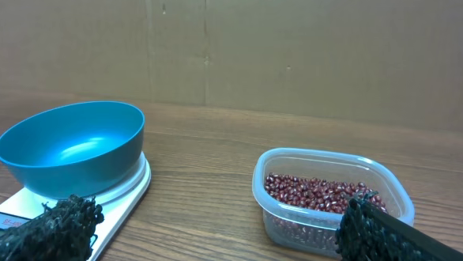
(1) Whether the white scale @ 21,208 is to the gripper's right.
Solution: no
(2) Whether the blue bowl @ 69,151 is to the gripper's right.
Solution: no
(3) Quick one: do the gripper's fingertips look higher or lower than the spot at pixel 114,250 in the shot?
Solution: The gripper's fingertips are higher in the shot.
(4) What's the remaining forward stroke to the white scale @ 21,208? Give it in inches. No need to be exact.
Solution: The white scale @ 21,208 is 6 inches ahead.
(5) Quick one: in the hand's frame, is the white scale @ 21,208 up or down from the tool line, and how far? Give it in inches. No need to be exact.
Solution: You'd move 6 inches down.
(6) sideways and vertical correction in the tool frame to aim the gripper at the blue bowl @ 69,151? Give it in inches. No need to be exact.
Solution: It's 9 inches left and 5 inches down.
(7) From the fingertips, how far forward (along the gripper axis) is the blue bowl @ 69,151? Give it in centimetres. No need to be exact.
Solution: 25 centimetres forward.
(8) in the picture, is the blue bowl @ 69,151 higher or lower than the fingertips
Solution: The blue bowl @ 69,151 is higher in the picture.
